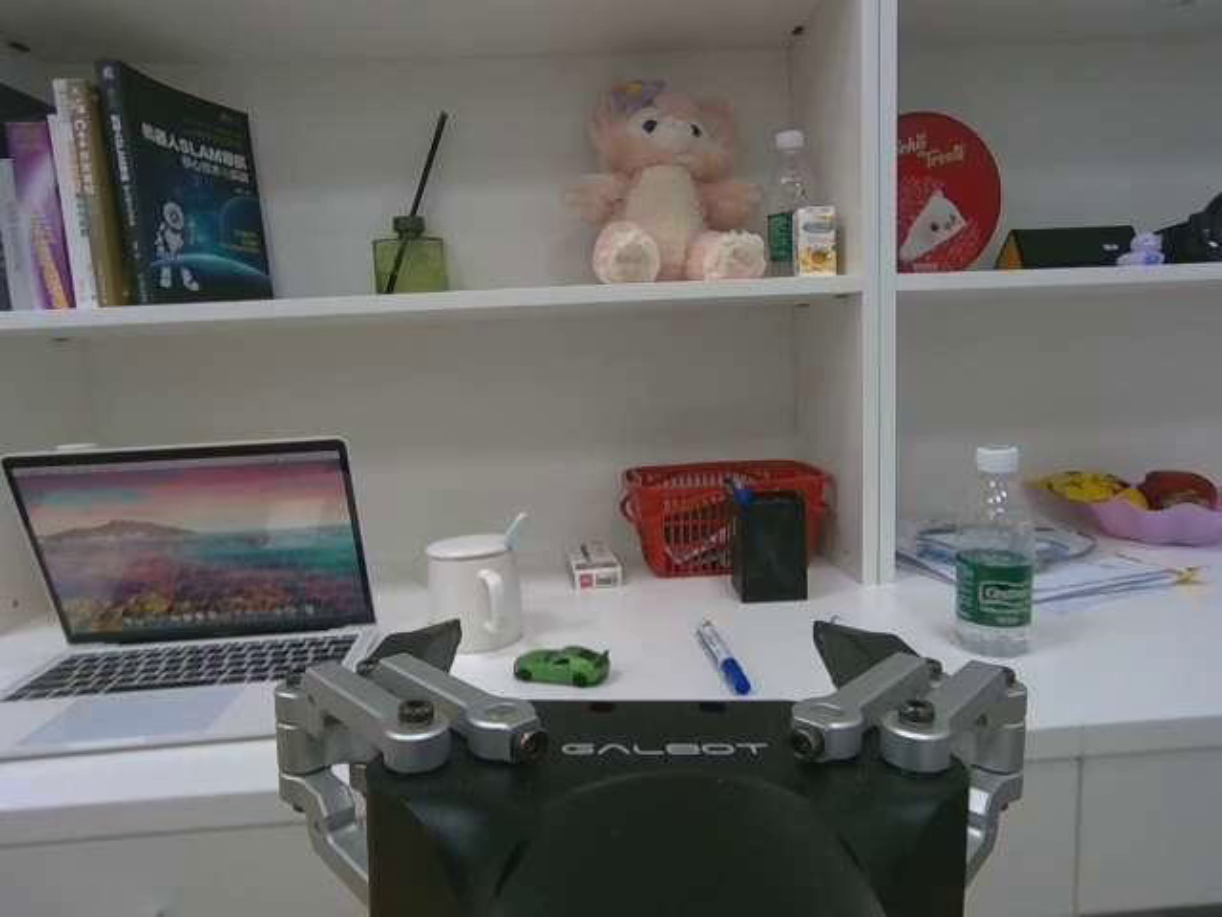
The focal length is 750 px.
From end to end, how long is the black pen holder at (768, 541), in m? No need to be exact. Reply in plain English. Somewhere around 0.11 metres.
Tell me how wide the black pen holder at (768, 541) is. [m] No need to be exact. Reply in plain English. Around 0.08 metres, I'd say.
